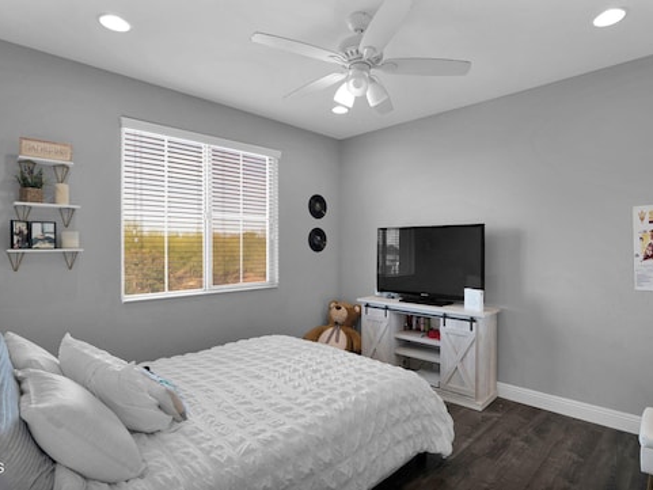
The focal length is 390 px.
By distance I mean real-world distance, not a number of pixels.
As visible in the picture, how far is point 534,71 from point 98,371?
3408 mm

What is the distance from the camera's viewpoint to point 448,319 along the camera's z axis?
11.1ft

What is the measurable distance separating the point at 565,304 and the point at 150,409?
305 cm

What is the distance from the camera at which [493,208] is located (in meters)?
3.51

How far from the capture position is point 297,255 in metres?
4.46

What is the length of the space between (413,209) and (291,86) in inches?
70.3

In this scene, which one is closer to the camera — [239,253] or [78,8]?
[78,8]

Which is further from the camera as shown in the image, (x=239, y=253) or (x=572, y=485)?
(x=239, y=253)

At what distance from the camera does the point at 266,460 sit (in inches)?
62.8

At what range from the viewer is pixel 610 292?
282 cm

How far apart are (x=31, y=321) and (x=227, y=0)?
249 cm

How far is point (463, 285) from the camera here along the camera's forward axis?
11.4ft

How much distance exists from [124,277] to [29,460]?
2.17 meters

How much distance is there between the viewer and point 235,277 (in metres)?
4.01

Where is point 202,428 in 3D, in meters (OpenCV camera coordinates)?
(-0.54, 0.81, 1.75)

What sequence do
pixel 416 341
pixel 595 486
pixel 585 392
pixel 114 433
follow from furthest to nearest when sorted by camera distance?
pixel 416 341
pixel 585 392
pixel 595 486
pixel 114 433

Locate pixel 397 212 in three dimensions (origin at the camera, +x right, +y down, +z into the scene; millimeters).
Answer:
(808, -368, 4313)

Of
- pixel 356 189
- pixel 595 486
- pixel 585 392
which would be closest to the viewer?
pixel 595 486

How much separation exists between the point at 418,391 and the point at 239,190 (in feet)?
8.78

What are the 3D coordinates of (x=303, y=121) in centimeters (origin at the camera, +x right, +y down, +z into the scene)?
(-24, -135, 425)

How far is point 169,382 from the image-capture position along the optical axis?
2.24m

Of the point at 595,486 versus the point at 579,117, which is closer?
the point at 595,486

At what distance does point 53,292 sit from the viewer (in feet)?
9.62
